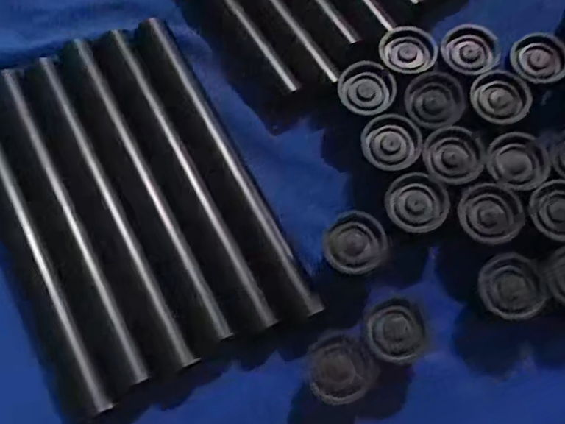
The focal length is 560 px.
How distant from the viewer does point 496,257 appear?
304 mm

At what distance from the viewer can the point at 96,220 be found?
0.335m

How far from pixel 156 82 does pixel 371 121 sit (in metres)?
0.141

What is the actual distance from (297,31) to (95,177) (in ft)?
0.524

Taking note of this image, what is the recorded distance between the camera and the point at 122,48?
371mm

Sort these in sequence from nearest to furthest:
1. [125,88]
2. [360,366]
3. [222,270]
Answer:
[360,366], [222,270], [125,88]

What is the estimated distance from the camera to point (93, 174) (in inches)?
13.55

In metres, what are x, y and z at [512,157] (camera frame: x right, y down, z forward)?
(0.131, -0.031, 0.320)

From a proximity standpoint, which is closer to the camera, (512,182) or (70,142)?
(512,182)

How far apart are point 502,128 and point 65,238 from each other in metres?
0.263

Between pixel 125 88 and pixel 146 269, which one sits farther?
pixel 125 88

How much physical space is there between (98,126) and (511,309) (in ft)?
0.872

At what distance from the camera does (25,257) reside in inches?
13.08

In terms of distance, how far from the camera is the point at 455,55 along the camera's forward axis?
341mm

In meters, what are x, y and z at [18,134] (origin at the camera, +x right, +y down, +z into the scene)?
(-0.167, -0.049, 0.353)

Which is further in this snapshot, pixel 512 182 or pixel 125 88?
pixel 125 88

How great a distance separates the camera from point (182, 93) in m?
0.358

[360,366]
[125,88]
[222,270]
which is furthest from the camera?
[125,88]

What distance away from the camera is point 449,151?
1.068ft

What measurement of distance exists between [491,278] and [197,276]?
16.3 cm

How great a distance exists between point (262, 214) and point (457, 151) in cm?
11.9

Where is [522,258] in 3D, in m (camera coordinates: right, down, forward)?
(0.129, 0.025, 0.301)

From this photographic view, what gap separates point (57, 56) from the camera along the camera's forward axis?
37.0cm
